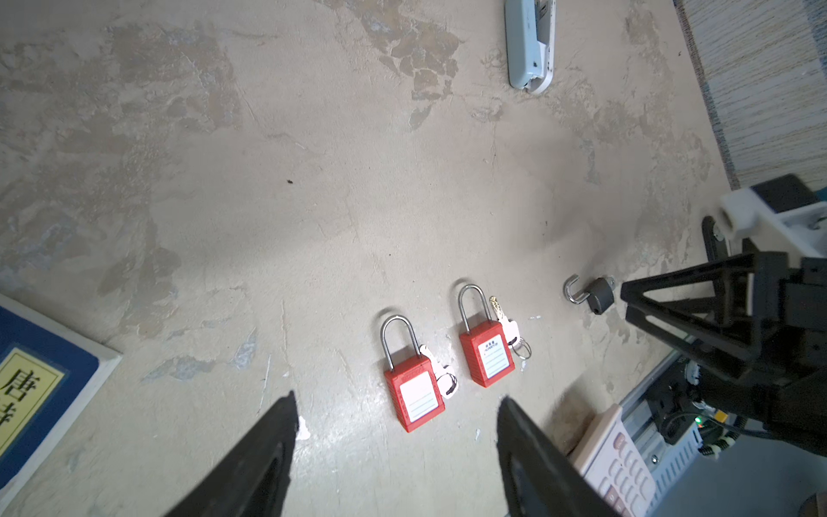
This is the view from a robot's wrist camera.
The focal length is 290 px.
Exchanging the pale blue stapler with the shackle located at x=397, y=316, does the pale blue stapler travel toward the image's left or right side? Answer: left
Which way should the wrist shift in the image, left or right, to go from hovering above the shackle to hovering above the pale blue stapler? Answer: right
